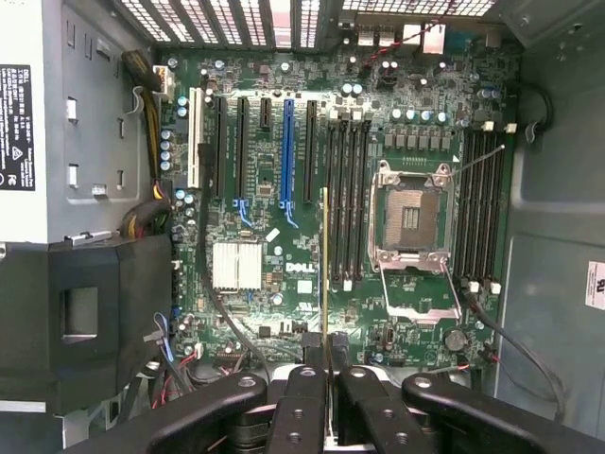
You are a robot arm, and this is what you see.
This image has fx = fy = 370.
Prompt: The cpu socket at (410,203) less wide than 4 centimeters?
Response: No

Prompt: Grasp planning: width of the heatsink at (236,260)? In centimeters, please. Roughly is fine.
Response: Approximately 4 centimeters

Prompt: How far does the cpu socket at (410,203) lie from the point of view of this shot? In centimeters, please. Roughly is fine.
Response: Approximately 34 centimeters

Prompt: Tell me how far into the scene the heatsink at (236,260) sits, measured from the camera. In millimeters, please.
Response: Approximately 341 millimeters

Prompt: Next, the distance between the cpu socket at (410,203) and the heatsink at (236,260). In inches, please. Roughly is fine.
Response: Approximately 7 inches

